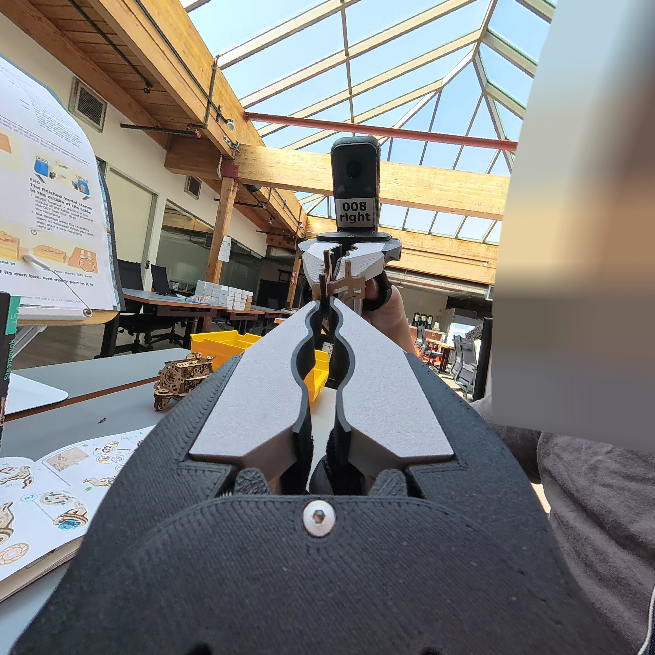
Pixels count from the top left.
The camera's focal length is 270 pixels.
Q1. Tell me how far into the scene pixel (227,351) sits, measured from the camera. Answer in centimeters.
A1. approx. 58.1 centimeters

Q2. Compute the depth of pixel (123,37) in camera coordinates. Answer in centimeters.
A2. approx. 268.5 centimeters

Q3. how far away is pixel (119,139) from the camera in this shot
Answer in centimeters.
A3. approx. 407.2 centimeters

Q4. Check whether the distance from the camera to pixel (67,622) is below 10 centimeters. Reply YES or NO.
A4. YES

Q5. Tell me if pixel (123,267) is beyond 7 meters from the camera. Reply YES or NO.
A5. NO

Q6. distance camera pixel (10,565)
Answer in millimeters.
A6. approx. 175 millimeters

